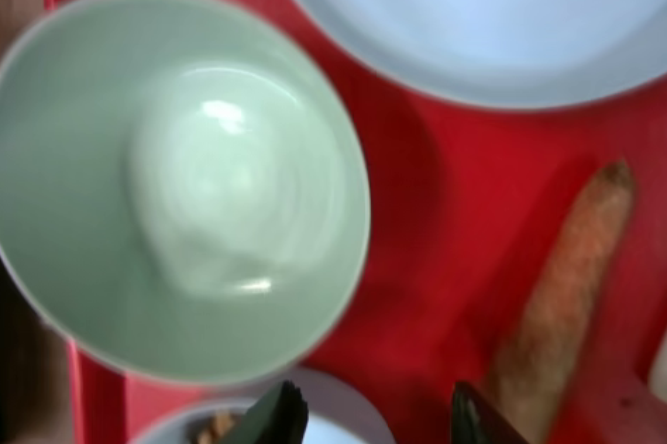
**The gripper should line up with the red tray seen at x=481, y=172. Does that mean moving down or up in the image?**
up

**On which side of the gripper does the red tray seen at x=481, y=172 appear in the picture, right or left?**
right

